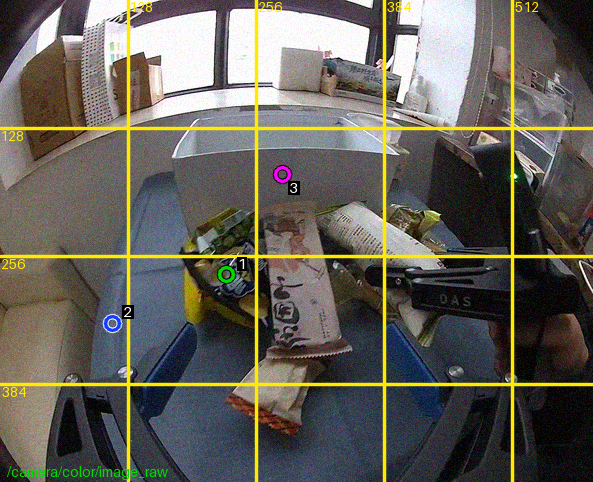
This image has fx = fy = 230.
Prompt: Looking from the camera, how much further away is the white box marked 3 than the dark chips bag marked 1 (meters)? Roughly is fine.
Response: about 0.06 m

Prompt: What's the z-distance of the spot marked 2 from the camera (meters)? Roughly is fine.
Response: about 0.19 m

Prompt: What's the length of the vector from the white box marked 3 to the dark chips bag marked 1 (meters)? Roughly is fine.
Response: about 0.13 m

